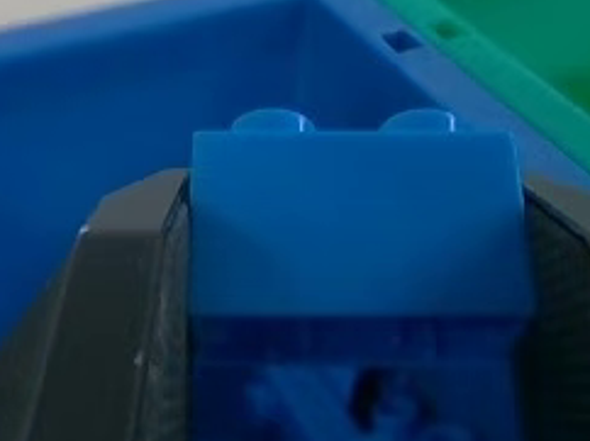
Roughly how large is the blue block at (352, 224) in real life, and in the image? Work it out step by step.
True span ≈ 3.1 cm
Opposite edges: (193, 224), (522, 224)
Span in the image = 522 − 193 = 329 px
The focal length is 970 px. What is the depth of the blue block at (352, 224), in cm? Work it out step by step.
Distance = focal length × true span / span in the image = 970 × 3.1 / 329 = 9.1 cm
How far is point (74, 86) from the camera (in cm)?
16.6
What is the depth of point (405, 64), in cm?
16.8
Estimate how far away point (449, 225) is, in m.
0.090
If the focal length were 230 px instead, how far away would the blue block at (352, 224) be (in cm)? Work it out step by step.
Distance = focal length × true span / span in the image = 230 × 3.1 / 329 = 2.2 cm
